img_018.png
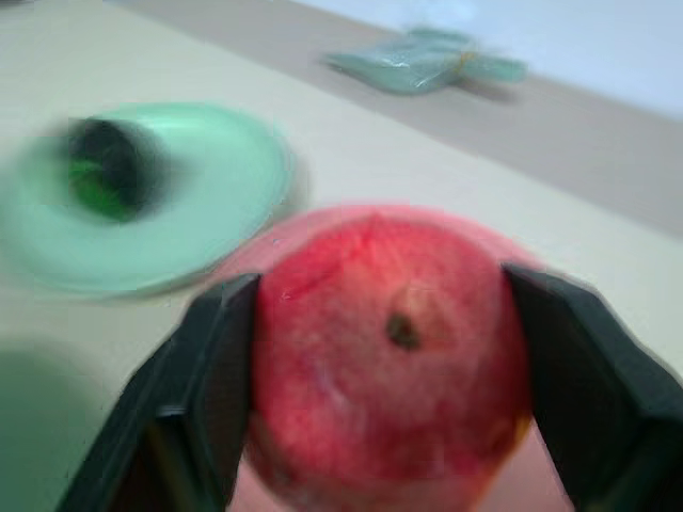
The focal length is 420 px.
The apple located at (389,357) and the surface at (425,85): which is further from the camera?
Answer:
surface at (425,85)
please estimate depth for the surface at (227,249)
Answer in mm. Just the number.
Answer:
255
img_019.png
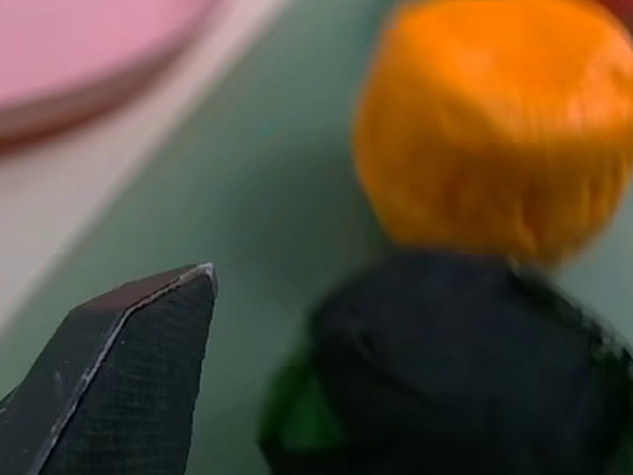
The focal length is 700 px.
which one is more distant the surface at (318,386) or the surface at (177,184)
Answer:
surface at (177,184)
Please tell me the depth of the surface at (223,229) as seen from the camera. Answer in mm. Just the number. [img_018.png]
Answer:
270
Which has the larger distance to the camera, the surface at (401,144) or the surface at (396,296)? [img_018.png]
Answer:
surface at (401,144)
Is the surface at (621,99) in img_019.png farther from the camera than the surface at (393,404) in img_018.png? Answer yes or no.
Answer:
Yes
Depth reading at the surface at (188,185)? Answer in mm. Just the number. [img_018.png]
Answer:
307
